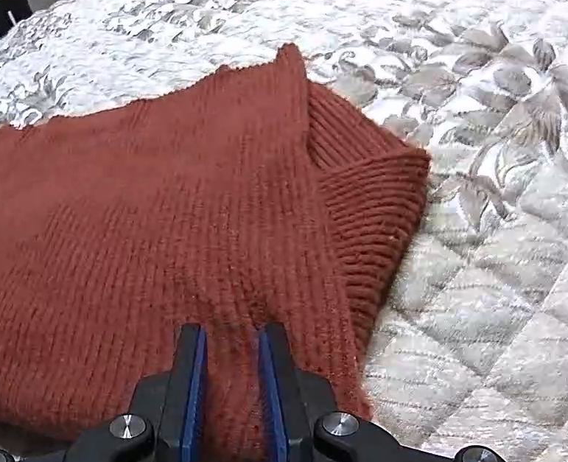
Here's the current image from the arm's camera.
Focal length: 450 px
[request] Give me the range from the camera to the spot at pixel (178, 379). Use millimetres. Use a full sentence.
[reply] From the lens, the spot at pixel (178, 379) is about 97 millimetres away.
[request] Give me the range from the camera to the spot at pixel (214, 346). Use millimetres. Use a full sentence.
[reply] From the lens, the spot at pixel (214, 346) is about 135 millimetres away.
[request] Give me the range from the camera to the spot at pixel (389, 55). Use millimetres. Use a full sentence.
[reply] From the lens, the spot at pixel (389, 55) is about 232 millimetres away.
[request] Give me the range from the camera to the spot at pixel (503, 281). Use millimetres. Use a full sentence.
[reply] From the lens, the spot at pixel (503, 281) is about 138 millimetres away.
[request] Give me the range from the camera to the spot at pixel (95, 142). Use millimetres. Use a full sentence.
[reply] From the lens, the spot at pixel (95, 142) is about 239 millimetres away.
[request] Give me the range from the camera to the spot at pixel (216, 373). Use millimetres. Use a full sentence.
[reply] From the lens, the spot at pixel (216, 373) is about 130 millimetres away.
